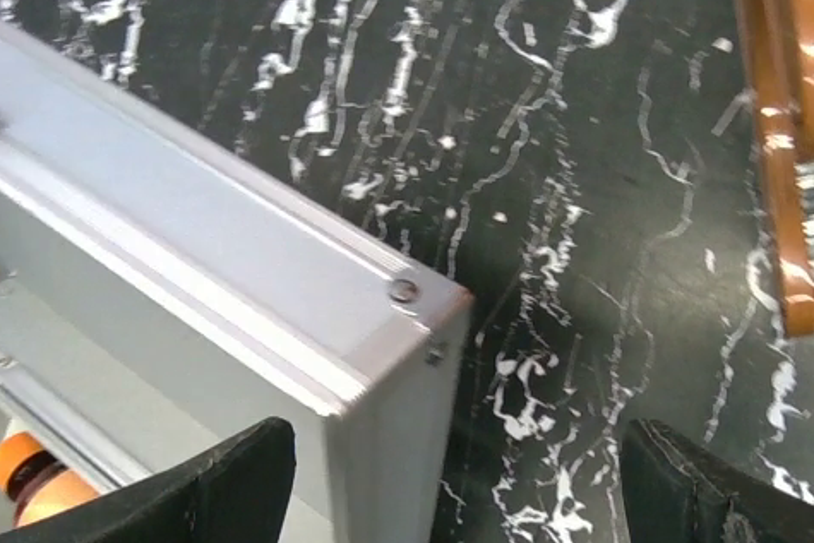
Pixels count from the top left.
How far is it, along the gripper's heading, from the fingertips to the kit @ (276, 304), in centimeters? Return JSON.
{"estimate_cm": 1.3}
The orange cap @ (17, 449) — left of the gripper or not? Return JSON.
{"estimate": true}
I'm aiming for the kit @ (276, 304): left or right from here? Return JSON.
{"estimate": "left"}
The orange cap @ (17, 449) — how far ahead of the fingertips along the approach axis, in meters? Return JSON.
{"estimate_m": 0.077}
